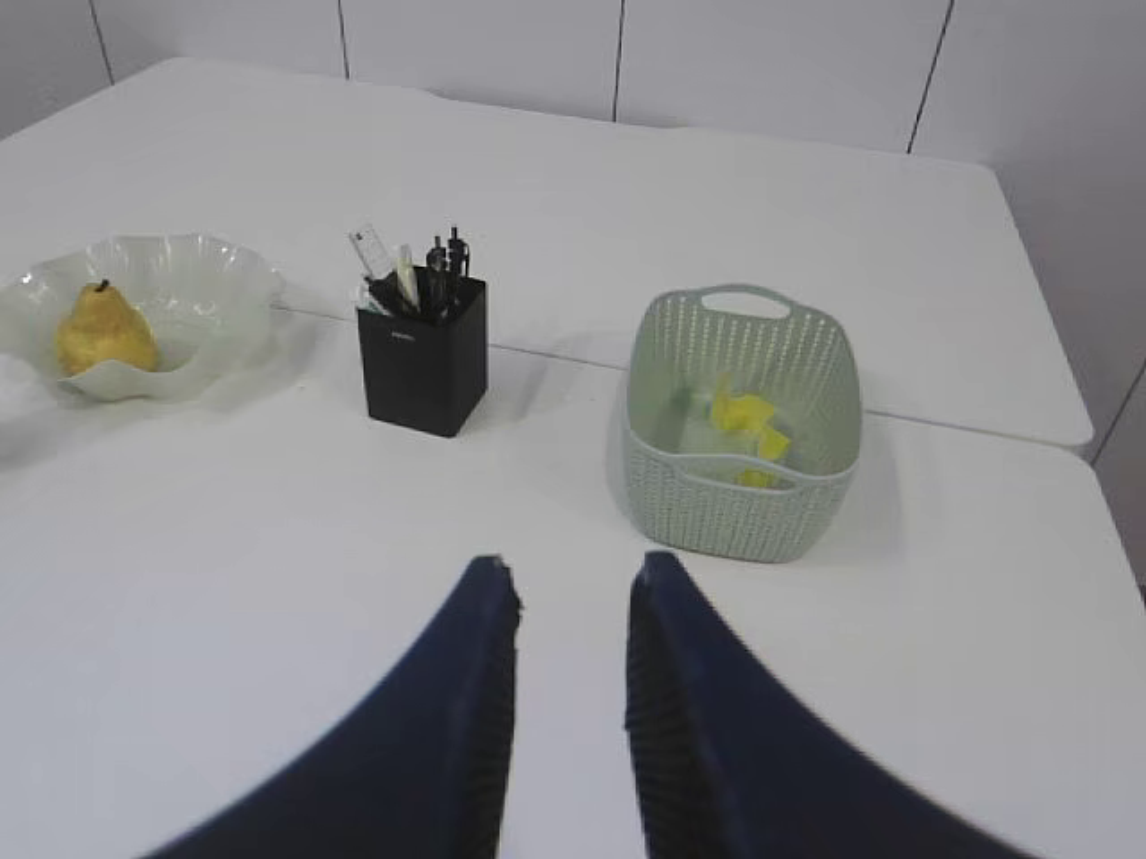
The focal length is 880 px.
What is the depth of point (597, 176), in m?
1.072
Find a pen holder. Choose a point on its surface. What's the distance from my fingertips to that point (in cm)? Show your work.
Where the fingertips would meet: pixel (568, 579), depth ≈ 12.1 cm
Pen holder: pixel (423, 367), depth ≈ 63.7 cm
Forward = object depth − fingertip depth = 63.7 − 12.1 = 51.6 cm
Right of the fingertips ≈ -11.0 cm
Down from the fingertips ≈ -4.5 cm
Distance = √(forward² + right² + down²) = √(51.6² + (-11.0)² + (-4.5)²) = 53.0 cm
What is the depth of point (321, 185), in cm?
101.5
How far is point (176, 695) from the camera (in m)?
0.487
